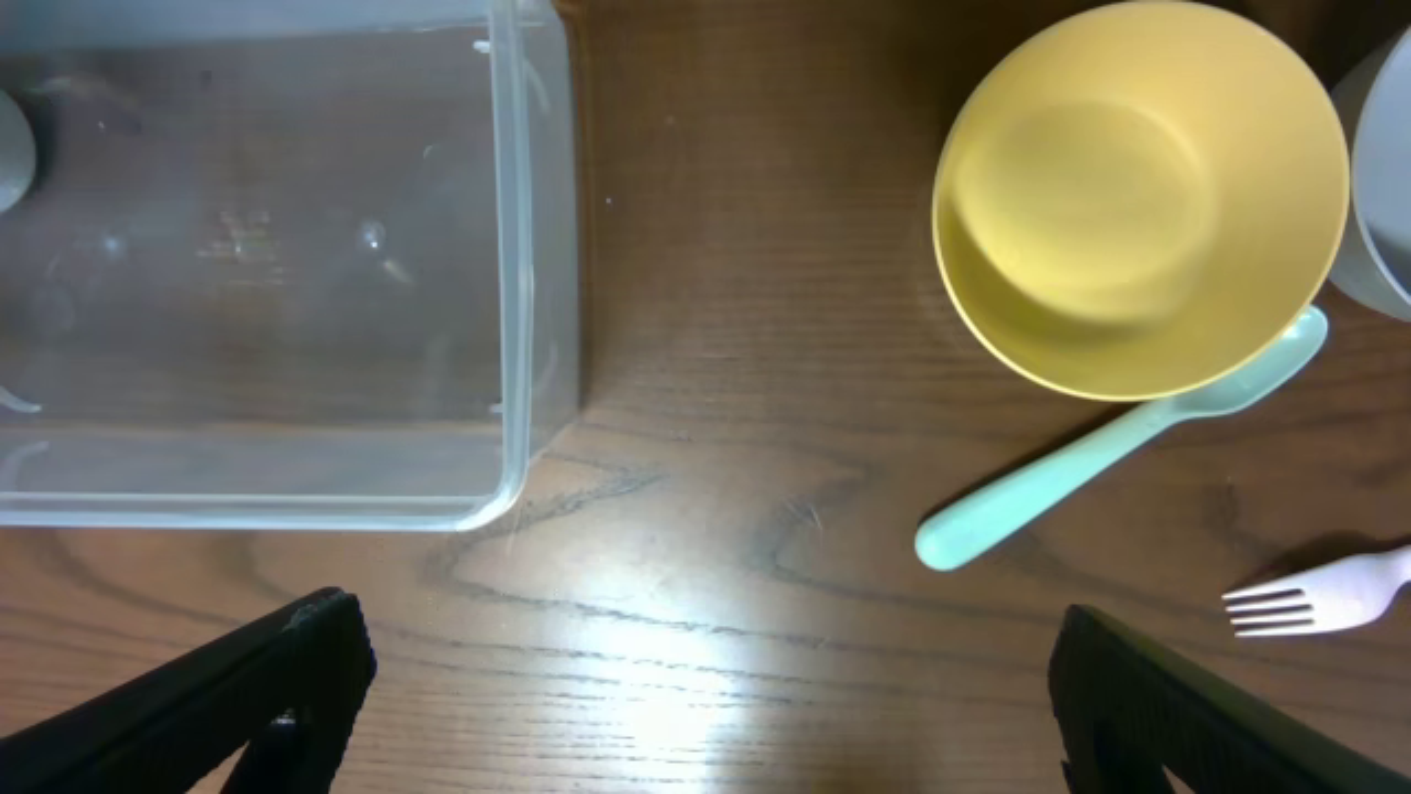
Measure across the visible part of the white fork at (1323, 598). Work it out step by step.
Real size: about 2.4 cm
Endpoints: (1315, 567), (1333, 630)
Size in pixels = sqrt((1333 - 1315)^2 + (630 - 567)^2) = 66 px
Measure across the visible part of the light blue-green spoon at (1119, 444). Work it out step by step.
Real size: about 16.2 cm
Endpoints: (920, 555), (1325, 330)
Size in pixels = sqrt((1325 - 920)^2 + (555 - 330)^2) = 463 px
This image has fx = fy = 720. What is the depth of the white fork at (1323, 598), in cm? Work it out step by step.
Depth = focal length * real size / size in pixels = 720 * 2.4 / 66 = 26.2 cm
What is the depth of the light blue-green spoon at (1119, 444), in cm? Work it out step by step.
Depth = focal length * real size / size in pixels = 720 * 16.2 / 463 = 25.2 cm
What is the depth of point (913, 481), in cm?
27.9
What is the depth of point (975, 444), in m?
0.28
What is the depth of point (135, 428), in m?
0.32
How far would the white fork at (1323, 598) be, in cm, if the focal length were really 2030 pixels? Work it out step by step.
Depth = focal length * real size / size in pixels = 2030 * 2.4 / 66 = 73.8 cm
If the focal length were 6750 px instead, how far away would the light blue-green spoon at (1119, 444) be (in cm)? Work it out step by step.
Depth = focal length * real size / size in pixels = 6750 * 16.2 / 463 = 236.2 cm
